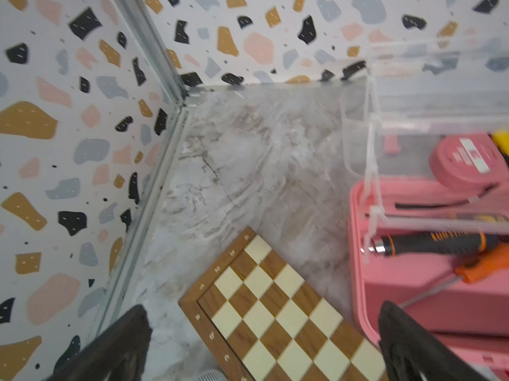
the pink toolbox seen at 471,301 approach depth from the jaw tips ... 11 cm
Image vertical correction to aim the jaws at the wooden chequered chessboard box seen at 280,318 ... Down
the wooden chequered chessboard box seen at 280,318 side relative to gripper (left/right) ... Right
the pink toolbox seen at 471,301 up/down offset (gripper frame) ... 14 cm down
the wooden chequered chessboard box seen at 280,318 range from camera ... 25 cm
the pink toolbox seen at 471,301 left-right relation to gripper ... Right
